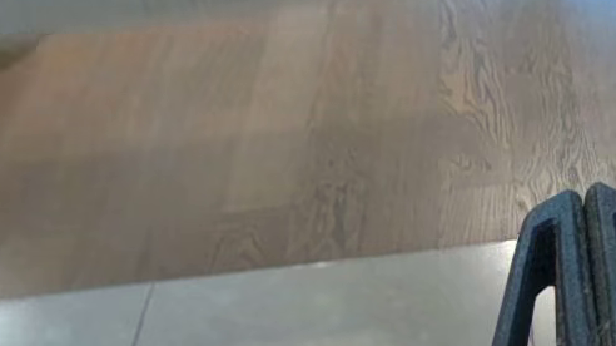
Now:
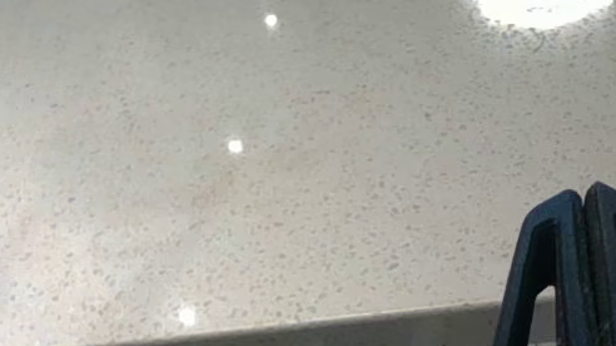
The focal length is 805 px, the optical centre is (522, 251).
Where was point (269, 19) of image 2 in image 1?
out of view
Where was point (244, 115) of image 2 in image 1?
out of view
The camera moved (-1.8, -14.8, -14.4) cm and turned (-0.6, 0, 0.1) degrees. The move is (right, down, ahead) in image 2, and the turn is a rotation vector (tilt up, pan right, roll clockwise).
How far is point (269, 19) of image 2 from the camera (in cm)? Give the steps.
Same point in image 1: out of view, so can't triangulate
Estimated depth: about 59.0 cm
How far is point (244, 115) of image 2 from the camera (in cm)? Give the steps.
Same point in image 1: out of view, so can't triangulate
Estimated depth: about 51.7 cm
